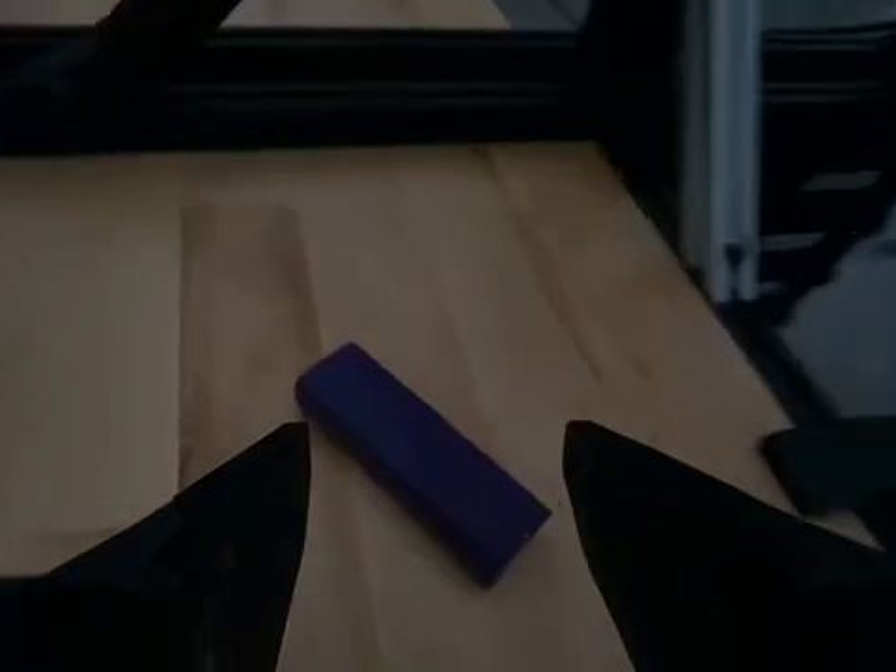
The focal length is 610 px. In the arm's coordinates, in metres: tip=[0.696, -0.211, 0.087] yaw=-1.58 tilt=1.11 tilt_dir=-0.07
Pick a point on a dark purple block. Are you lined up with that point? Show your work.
Dark purple block: pixel (422, 460)
Spot straight below the gripper: (397, 585)
Gap right in the picture ≈ 0.007 m
Gap up in the picture ≈ 0.030 m
Picture right, in the arm's axes = (cos(yaw), sin(yaw)) = (cos(-1.58), sin(-1.58)) = (-0.009, -1.000)
Picture up, in the arm's axes = (-sin(yaw), cos(yaw)) = (1.000, -0.009)
Move = gap right · picture right + gap up · picture up = 0.007 · (-0.009, -1.000) + 0.030 · (1.000, -0.009) = (0.030, -0.007) m
Target = tip + move = (0.696, -0.211) + (0.030, -0.007) = (0.726, -0.218) m
Length of the move = √(0.030² + (-0.007)²) = 0.031 m
Lined up (within 0.02 m)? 0.031 ≥ 0.02, so no
